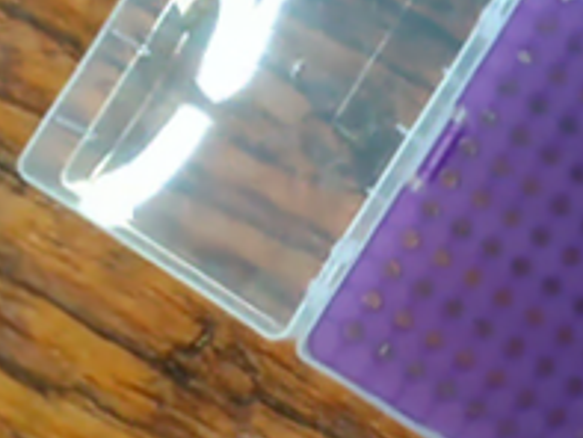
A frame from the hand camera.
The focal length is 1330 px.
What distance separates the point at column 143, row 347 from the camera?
I'd estimate 37.8 centimeters.
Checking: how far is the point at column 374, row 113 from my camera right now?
Maybe 37.1 centimeters.
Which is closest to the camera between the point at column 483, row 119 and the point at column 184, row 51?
The point at column 483, row 119 is closer.
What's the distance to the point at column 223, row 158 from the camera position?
Estimated at 37.5 centimeters.
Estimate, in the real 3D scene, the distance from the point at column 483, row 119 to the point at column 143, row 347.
About 11.9 centimeters, straight-line.
